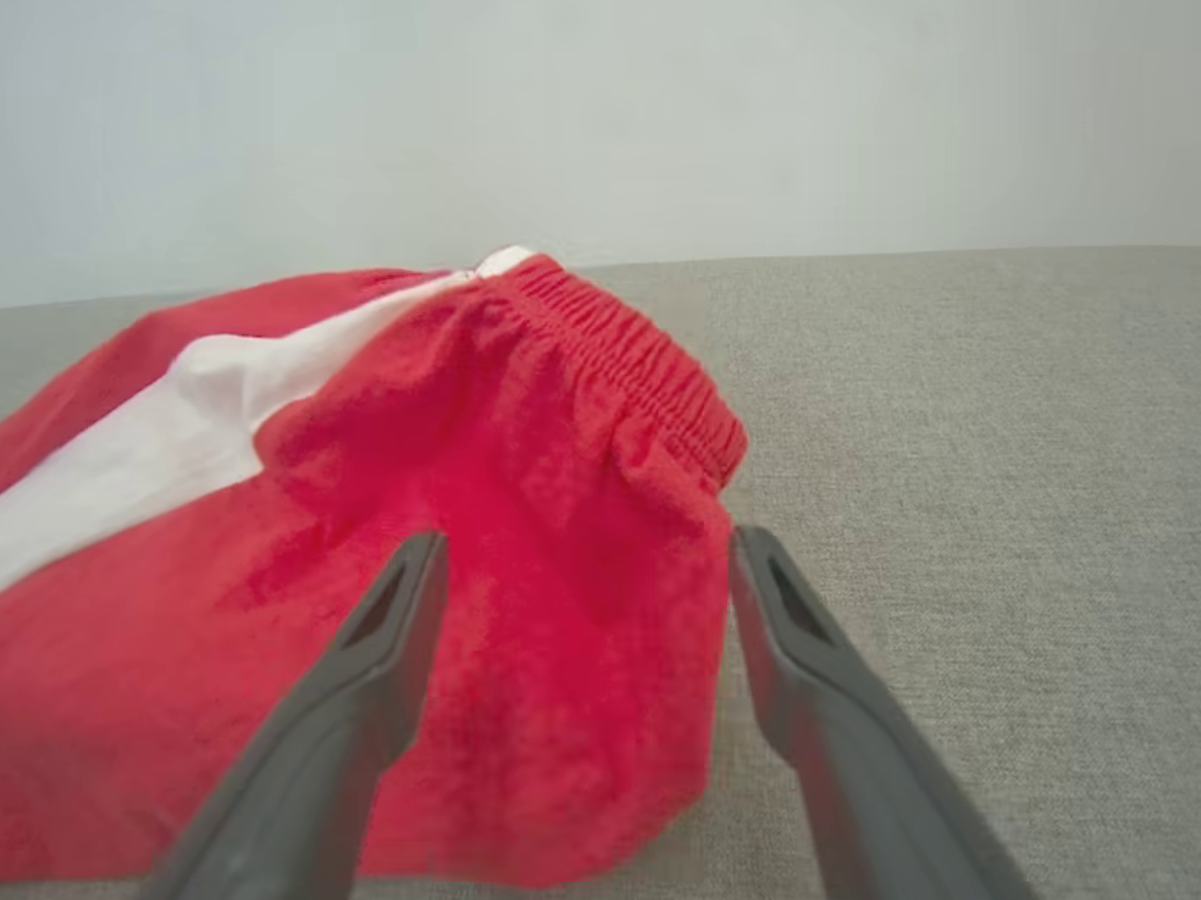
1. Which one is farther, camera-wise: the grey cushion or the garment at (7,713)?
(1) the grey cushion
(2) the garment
1
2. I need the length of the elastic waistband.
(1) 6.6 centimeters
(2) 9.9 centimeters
1
